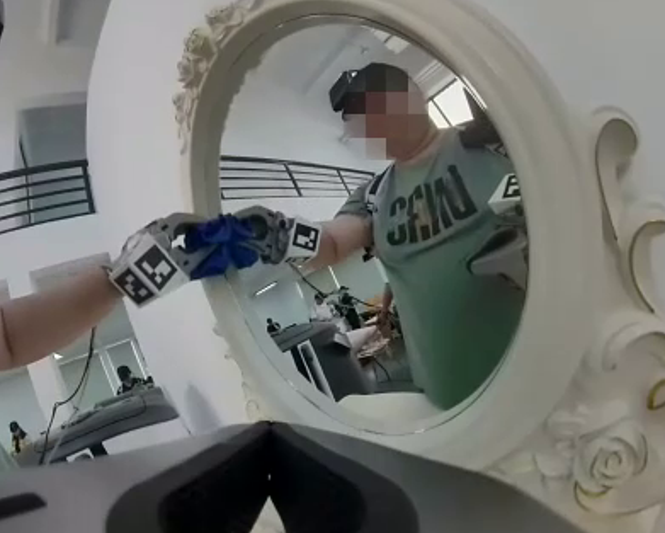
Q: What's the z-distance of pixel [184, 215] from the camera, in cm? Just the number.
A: 38
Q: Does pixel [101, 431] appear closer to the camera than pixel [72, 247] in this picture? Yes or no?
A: yes
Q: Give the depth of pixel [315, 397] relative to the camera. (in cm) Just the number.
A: 37
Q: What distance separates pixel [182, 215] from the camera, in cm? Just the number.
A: 37
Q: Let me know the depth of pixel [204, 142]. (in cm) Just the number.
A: 39
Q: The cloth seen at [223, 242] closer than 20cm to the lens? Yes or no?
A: no
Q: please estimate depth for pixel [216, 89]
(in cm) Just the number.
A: 34
